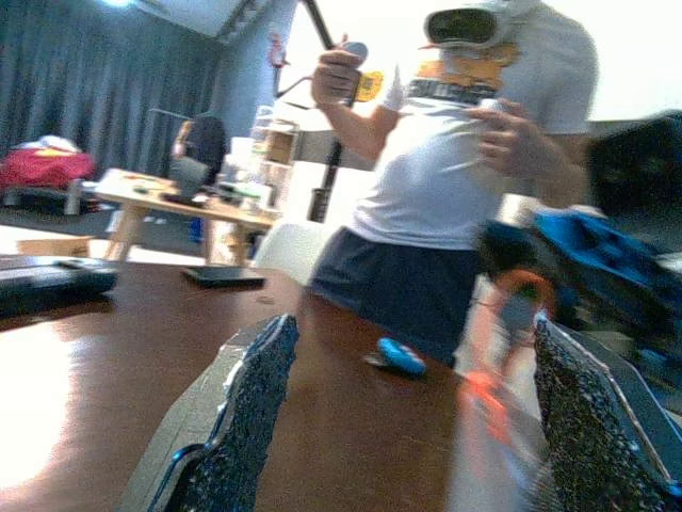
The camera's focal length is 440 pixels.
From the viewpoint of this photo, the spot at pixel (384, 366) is 62.2 cm away.
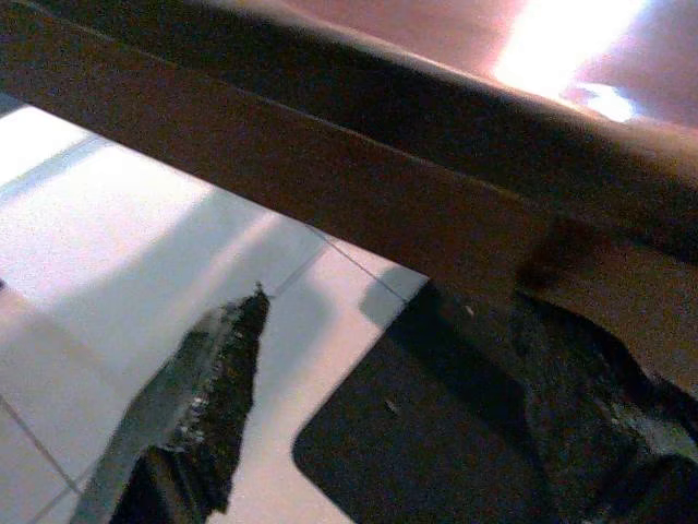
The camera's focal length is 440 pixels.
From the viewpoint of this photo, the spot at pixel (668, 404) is 7.0 cm away.
